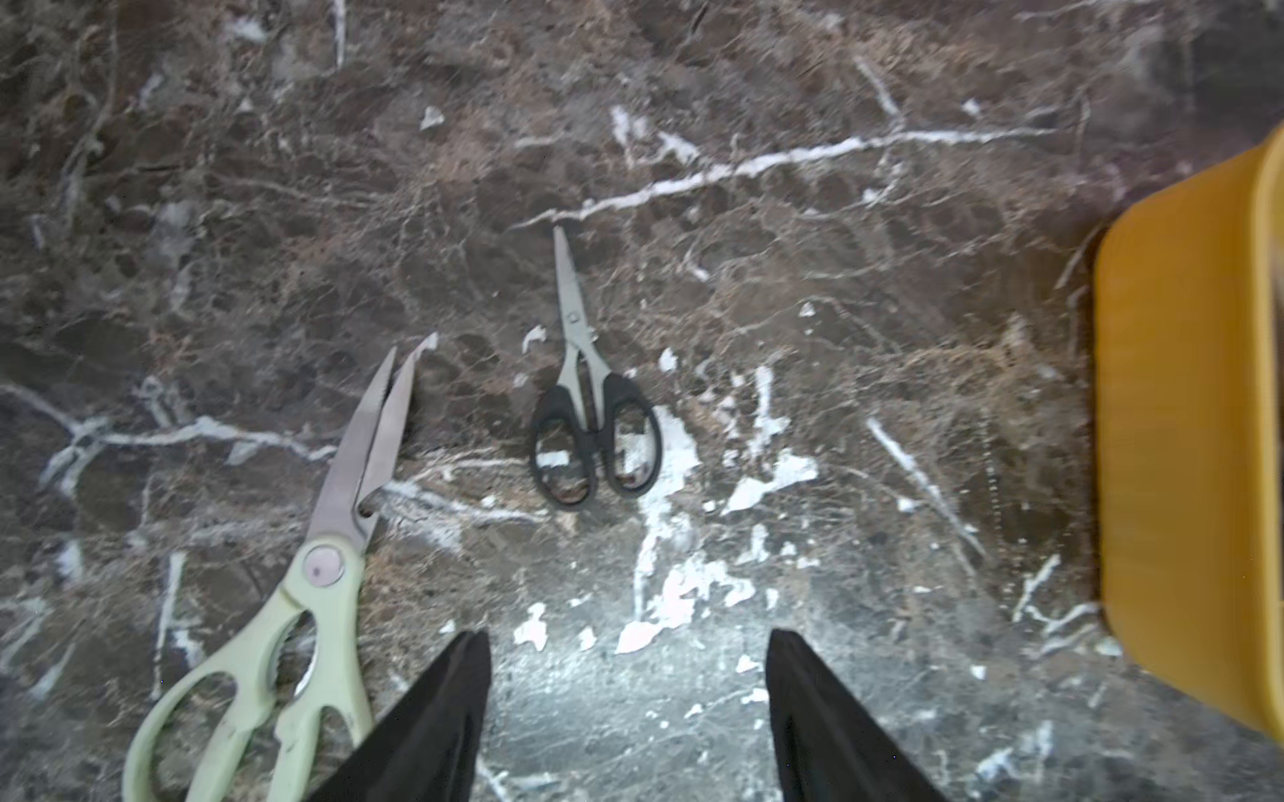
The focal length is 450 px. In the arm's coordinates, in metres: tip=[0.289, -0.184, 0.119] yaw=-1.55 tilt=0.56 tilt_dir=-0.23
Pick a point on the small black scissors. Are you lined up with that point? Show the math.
Small black scissors: at (626, 441)
Where the gripper would land: (591, 540)
Offset right in the picture ~ 0.016 m
Offset up in the picture ~ 0.041 m
Picture right, in the arm's axes = (cos(yaw), sin(yaw)) = (cos(-1.55), sin(-1.55)) = (0.021, -1.000)
Picture up, in the arm's axes = (-sin(yaw), cos(yaw)) = (1.000, 0.021)
Move = offset right * picture right + offset up * picture up = 0.016 * (0.021, -1.000) + 0.041 * (1.000, 0.021) = (0.041, -0.015) m
New position = tip + move = (0.289, -0.184) + (0.041, -0.015) = (0.330, -0.199) m
Length of the move = sqrt(0.041**2 + (-0.015)**2) = 0.044 m
Lined up (within 0.02 m)? 0.044 >= 0.02, so no
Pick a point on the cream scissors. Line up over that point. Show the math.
Cream scissors: at (318, 589)
Where the gripper would land: (591, 540)
Offset right in the picture ~ -0.107 m
Offset up in the picture ~ -0.012 m
Picture right, in the arm's axes = (cos(yaw), sin(yaw)) = (cos(-1.55), sin(-1.55)) = (0.021, -1.000)
Picture up, in the arm's axes = (-sin(yaw), cos(yaw)) = (1.000, 0.021)
Move = offset right * picture right + offset up * picture up = -0.107 * (0.021, -1.000) + (-0.012) * (1.000, 0.021) = (-0.014, 0.107) m
New position = tip + move = (0.289, -0.184) + (-0.014, 0.107) = (0.275, -0.077) m
Length of the move = sqrt((-0.014)**2 + 0.107**2) = 0.108 m
Lined up to begin with (within 0.02 m)? 0.108 >= 0.02, so no
